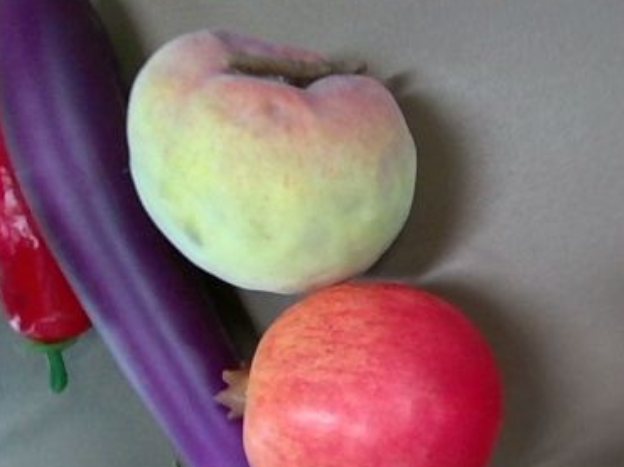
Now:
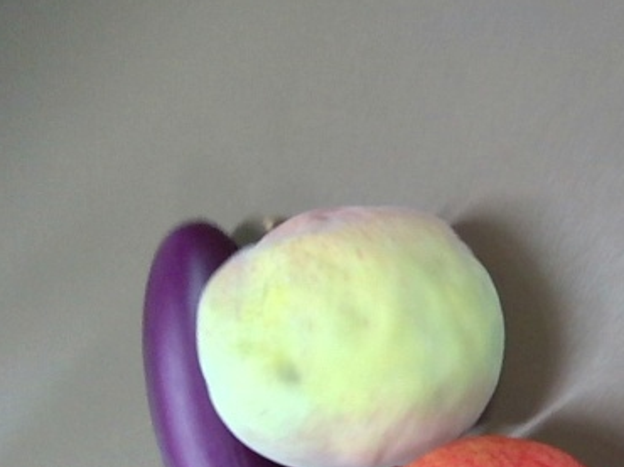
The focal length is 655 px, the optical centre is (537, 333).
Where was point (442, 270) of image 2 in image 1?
moved
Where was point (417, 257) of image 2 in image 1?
moved
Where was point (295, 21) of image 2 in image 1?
out of view
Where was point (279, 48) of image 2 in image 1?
out of view
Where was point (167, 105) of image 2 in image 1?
out of view
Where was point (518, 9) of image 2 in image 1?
out of view
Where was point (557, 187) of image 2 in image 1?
out of view
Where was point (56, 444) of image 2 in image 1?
out of view
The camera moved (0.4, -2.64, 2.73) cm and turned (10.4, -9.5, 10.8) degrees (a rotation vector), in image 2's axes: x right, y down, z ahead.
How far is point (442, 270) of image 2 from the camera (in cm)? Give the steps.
Match in image 1: it moved, so can't triangulate
Depth by eye ≈ 17.0 cm
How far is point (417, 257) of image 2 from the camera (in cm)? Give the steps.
Match in image 1: it moved, so can't triangulate
Depth by eye ≈ 16.7 cm
